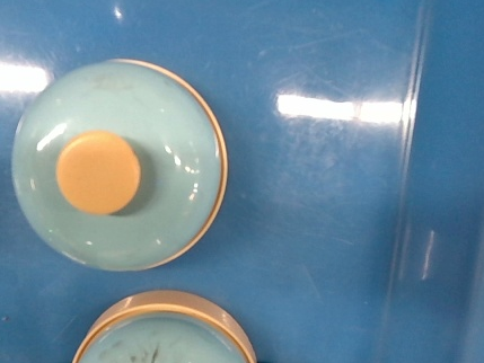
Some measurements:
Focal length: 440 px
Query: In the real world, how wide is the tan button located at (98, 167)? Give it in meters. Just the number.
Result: 0.020
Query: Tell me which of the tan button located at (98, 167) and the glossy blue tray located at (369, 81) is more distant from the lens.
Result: glossy blue tray
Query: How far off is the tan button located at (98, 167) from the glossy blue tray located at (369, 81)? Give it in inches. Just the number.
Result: 3.5
